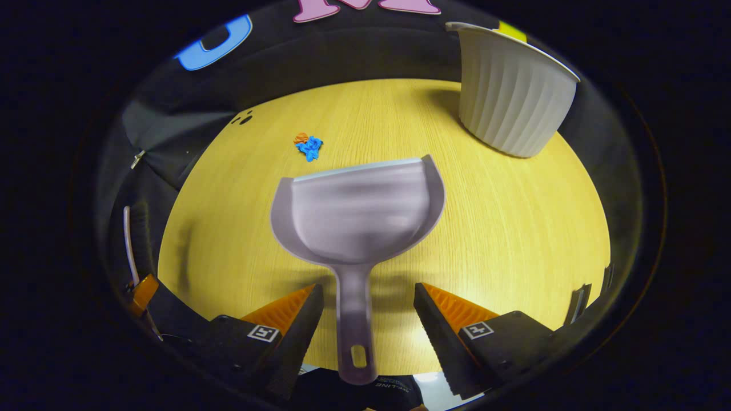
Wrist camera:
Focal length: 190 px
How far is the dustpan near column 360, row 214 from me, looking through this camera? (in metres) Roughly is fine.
Estimated at 0.21 metres.
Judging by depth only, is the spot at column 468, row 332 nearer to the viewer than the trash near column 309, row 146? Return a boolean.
True
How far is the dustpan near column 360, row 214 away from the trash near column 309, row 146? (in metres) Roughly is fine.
Somewhere around 0.16 metres.
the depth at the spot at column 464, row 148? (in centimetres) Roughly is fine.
The camera is 25 centimetres from the spot at column 464, row 148.
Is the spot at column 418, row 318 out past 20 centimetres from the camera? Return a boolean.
False
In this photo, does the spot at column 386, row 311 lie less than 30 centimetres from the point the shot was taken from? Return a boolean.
True
